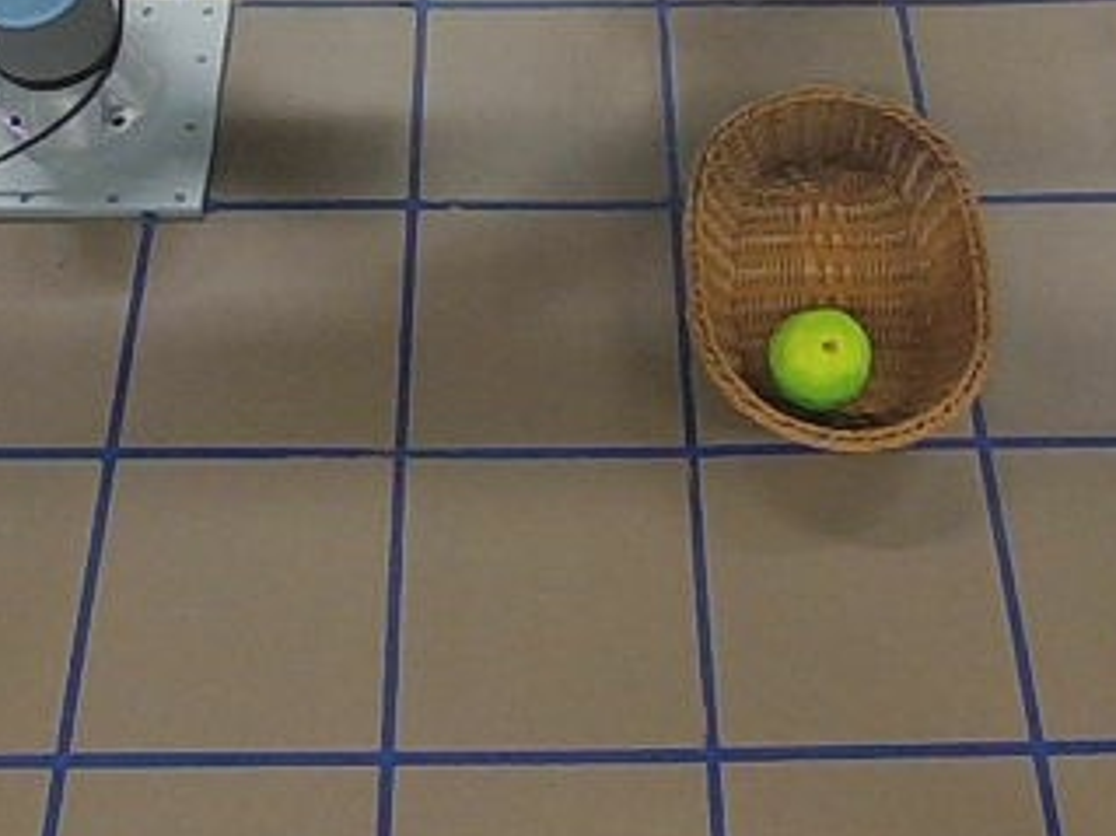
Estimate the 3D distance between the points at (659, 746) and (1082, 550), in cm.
36.9
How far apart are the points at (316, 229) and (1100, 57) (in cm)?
77.3
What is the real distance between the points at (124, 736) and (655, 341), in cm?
52.1
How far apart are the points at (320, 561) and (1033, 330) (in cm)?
63.2
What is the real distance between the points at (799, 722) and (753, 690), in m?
0.039
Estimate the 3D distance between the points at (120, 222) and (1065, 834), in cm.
91.1
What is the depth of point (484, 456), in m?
1.060
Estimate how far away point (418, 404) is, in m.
1.084
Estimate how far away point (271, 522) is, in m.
1.033
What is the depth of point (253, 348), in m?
1.112
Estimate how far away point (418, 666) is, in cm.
97.9
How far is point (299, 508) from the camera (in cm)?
103.9
